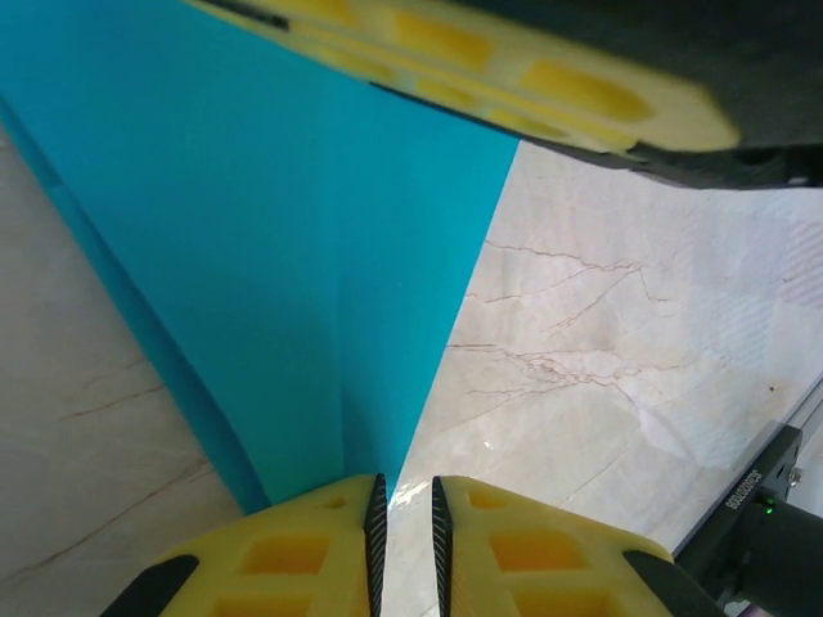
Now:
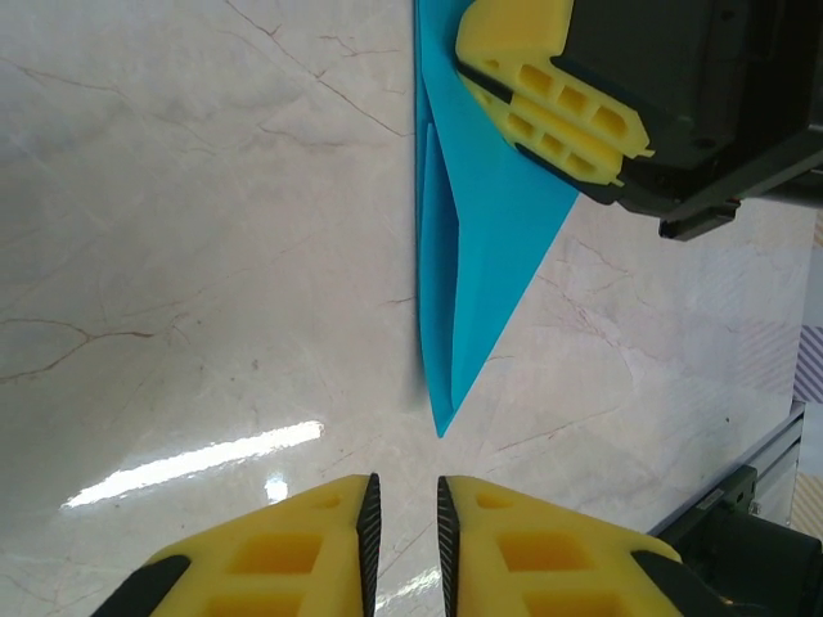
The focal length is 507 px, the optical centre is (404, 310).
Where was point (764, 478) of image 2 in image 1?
[805, 429]
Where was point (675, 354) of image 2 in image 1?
[707, 347]
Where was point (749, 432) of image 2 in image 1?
[796, 388]
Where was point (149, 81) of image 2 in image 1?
out of view
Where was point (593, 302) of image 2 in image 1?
[568, 338]
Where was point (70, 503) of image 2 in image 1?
out of view
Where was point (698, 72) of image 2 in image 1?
out of view
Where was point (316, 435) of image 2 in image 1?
out of view
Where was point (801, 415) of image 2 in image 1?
out of view
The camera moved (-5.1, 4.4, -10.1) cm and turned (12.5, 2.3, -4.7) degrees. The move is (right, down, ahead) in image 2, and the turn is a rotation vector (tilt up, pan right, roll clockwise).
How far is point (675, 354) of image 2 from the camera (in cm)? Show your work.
Same point in image 1: (707, 347)
Lens distortion: small
Without the rotation = (707, 347) rotated by (-12.5, -2.3, 4.7) degrees = (684, 485)
Parallax in y = 485 - 354 = 131 px
Pixels from centre = 485 - 310 = 175 px
Depth = (focal length × move down - pixels from centre × move ahead) / parallax = (507 × 4.4 - 175 × (-10.1)) / 131 = (2230.8 - (-1767.5)) / 131 = 3998.3 / 131 = 30.5 cm
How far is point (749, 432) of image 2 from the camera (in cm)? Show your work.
Same point in image 1: (796, 388)
Lens distortion: small
Without the rotation = (796, 388) rotated by (-12.5, -2.3, 4.7) degrees = (776, 536)
Parallax in y = 536 - 432 = 104 px
Pixels from centre = 536 - 310 = 226 px
Depth = (focal length × move down - pixels from centre × move ahead) / parallax = (507 × 4.4 - 226 × (-10.1)) / 104 = (2230.8 - (-2282.6)) / 104 = 4513.4 / 104 = 43.4 cm
